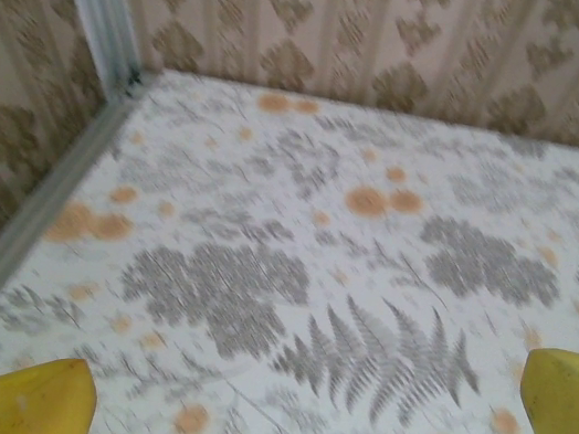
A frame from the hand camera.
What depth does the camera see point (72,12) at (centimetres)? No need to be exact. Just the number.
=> 48
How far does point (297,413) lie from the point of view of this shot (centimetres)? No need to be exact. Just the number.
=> 30
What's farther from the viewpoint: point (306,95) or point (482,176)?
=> point (306,95)
